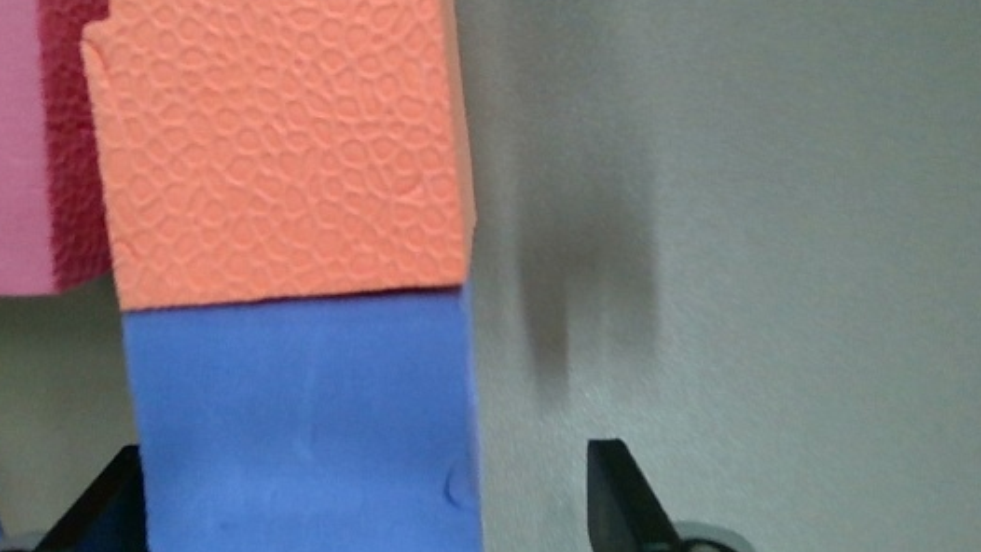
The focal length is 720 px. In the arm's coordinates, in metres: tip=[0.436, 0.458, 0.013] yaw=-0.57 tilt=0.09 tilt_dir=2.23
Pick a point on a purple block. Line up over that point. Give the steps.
Purple block: pixel (303, 455)
Going straight down, the gripper lands at: (376, 450)
Gap right in the image ≈ -0.007 m
Gap up in the image ≈ 0.018 m
Image right, in the arm's axes = (cos(yaw), sin(yaw)) = (cos(-0.57), sin(-0.57)) = (0.842, -0.540)
Image up, in the arm's axes = (-sin(yaw), cos(yaw)) = (0.540, 0.842)
Move = gap right × image right + gap up × image up = -0.007 × (0.842, -0.540) + 0.018 × (0.540, 0.842) = (0.004, 0.019) m
Target = tip + move = (0.436, 0.458) + (0.004, 0.019) = (0.440, 0.477) m
Distance to move = √(0.004² + 0.019²) = 0.019 m
Already lined up (within 0.02 m)? 0.019 < 0.02, so yes
